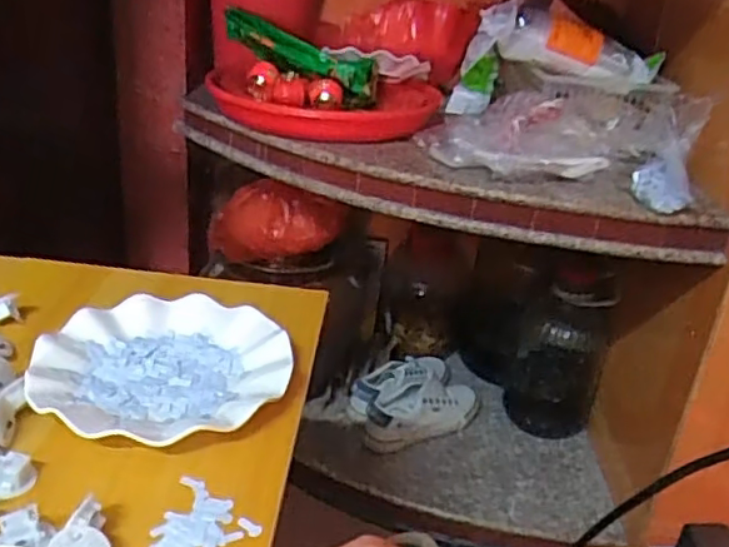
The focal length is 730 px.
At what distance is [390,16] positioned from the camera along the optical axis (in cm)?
115.3

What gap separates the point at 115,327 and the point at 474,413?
0.866 meters

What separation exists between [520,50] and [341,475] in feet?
2.312

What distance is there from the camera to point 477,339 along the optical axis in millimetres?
1478

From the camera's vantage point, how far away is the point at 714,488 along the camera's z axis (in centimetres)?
102.2

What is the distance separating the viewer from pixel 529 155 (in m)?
0.909

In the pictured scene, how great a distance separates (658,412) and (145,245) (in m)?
0.986

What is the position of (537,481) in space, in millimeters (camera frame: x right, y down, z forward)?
(288, 346, 1214)

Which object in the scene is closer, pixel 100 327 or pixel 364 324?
pixel 100 327

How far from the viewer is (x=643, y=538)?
1047 mm

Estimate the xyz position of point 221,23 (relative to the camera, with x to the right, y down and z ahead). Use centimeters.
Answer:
(-22.9, -40.2, 118.0)

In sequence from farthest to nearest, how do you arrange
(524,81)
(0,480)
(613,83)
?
(524,81)
(613,83)
(0,480)

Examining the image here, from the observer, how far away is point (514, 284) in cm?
141.1

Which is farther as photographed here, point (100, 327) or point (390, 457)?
point (390, 457)

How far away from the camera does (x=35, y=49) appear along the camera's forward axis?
110.6cm

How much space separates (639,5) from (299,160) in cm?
66.7

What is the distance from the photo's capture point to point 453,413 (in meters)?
1.297

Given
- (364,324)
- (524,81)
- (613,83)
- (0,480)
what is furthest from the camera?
(364,324)

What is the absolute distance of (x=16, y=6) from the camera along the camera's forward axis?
1.059 meters

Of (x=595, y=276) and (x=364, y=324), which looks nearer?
(x=595, y=276)

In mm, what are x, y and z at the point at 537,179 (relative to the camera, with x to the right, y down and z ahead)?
(218, -118, 922)

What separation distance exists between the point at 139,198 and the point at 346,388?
51.6 cm

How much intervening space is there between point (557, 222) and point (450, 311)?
57.4cm
